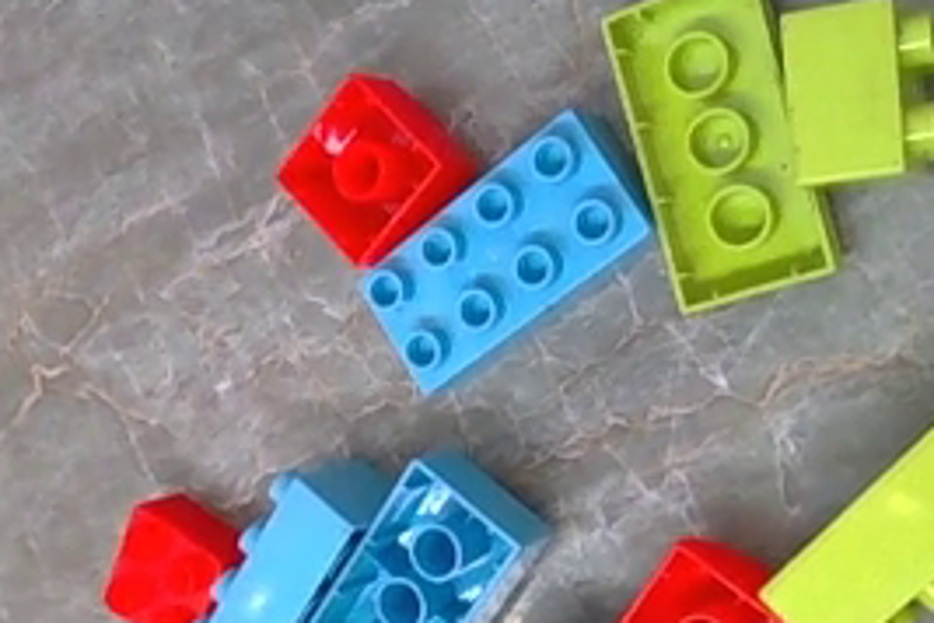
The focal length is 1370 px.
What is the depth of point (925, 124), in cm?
23.8
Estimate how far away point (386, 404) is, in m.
0.337
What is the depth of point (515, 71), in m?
0.309
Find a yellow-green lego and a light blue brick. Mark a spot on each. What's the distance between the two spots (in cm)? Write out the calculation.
Yellow-green lego: pixel (897, 554), depth ~ 24.5 cm
Light blue brick: pixel (554, 222), depth ~ 28.9 cm
Offset across the image ~ 8.5 cm
Depth offset = 28.9 - 24.5 = 4.4 cm
Distance = sqrt(offset across the image**2 + depth offset**2) = sqrt(8.5**2 + 4.4**2) = 9.6 cm
